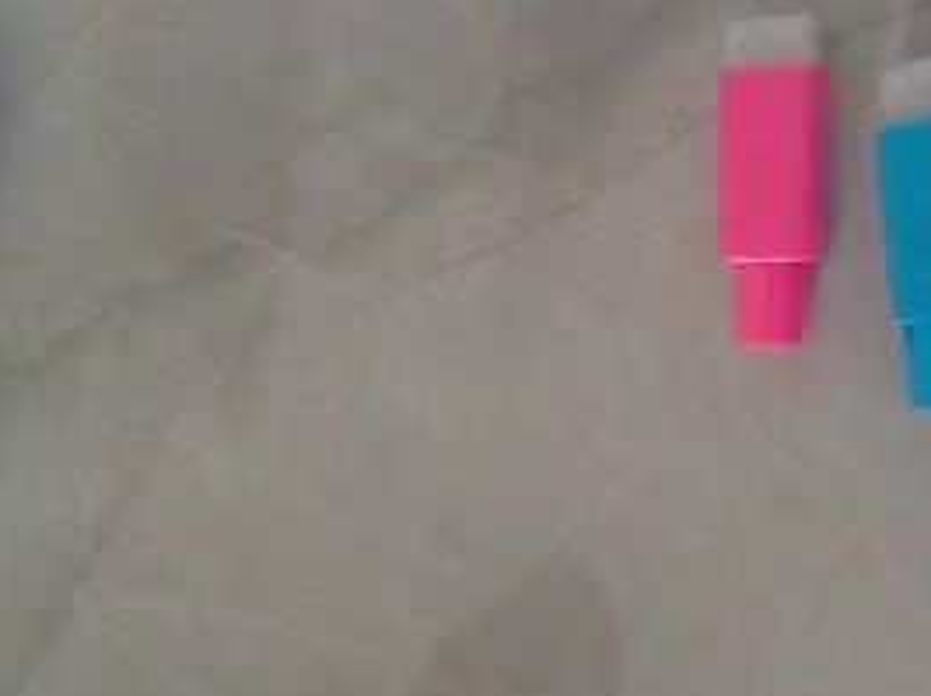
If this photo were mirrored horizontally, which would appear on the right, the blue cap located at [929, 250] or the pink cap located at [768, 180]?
the pink cap

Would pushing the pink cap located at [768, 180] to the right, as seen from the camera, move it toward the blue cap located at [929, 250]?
yes

